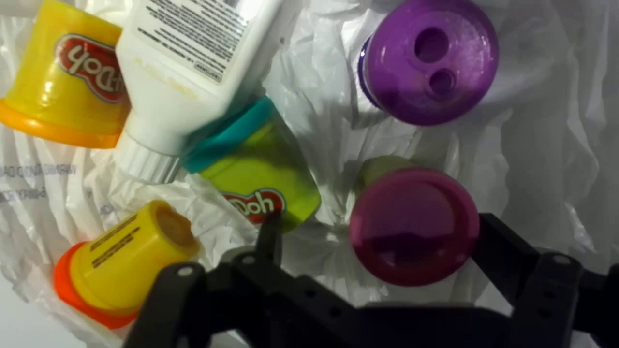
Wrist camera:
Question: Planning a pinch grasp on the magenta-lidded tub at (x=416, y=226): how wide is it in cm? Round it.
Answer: 5 cm.

